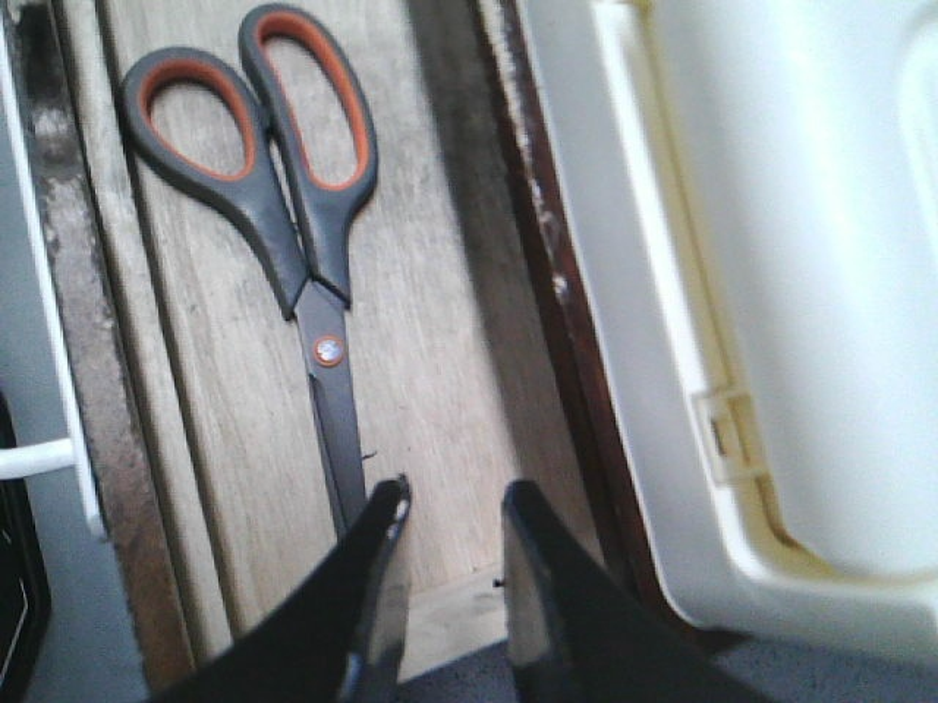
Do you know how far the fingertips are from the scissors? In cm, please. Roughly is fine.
15cm
